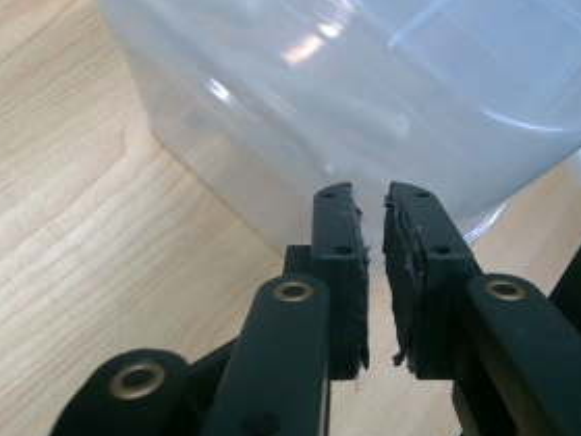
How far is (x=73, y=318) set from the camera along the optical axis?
23.4 cm

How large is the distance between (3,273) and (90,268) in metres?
0.040

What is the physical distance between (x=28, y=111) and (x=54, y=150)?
0.030 metres

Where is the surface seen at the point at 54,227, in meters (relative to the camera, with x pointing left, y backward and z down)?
(0.123, -0.249, 0.005)

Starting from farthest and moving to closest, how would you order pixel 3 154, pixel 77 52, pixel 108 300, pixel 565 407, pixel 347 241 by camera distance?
pixel 77 52
pixel 3 154
pixel 108 300
pixel 347 241
pixel 565 407

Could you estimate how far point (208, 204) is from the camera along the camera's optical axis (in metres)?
0.263

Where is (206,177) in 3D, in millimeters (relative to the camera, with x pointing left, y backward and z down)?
(46, -258, -23)

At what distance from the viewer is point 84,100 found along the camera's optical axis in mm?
276

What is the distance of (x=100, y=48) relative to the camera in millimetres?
290

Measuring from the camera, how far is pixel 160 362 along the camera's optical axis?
0.206 ft

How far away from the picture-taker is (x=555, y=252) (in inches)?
10.99

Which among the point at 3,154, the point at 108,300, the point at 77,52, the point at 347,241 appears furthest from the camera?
the point at 77,52

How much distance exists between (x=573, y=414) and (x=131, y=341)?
22.1 centimetres

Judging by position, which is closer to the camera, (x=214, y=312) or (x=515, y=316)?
(x=515, y=316)

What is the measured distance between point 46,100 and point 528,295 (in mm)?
282

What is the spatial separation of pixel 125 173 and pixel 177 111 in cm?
6.1

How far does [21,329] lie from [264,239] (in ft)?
0.414

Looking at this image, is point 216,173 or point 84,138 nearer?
point 216,173

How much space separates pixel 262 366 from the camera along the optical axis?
0.060m

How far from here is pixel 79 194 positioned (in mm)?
257

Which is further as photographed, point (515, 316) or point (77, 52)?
point (77, 52)

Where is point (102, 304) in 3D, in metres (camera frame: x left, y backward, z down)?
(0.095, -0.238, 0.044)

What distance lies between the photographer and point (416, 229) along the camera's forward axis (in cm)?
9.3
